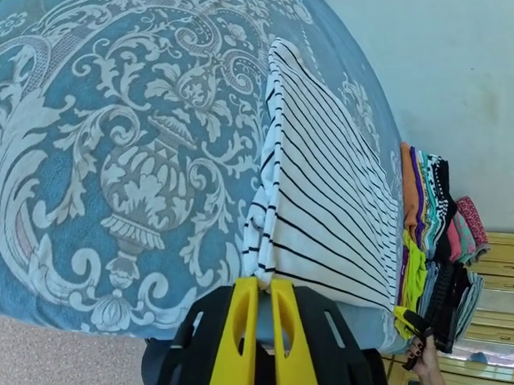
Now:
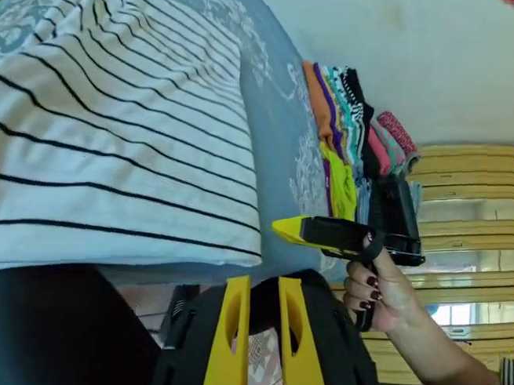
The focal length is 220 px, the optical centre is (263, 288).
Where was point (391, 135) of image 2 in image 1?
[467, 223]
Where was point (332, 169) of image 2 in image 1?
[409, 258]
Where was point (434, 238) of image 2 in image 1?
[486, 328]
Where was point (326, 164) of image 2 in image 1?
[405, 252]
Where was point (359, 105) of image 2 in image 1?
[445, 201]
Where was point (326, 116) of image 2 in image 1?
[414, 206]
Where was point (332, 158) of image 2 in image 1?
[411, 248]
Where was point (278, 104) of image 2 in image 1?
[382, 207]
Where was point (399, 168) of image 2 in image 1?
[467, 256]
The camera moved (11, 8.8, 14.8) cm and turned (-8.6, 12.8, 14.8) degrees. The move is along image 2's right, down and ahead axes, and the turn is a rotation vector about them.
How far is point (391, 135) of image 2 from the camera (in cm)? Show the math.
Match in image 1: (467, 223)
Lens distortion: too large to triangulate
Depth by eye ≈ 113.4 cm
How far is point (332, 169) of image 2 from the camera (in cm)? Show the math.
Match in image 1: (409, 258)
Lens distortion: too large to triangulate
Depth by eye ≈ 84.4 cm
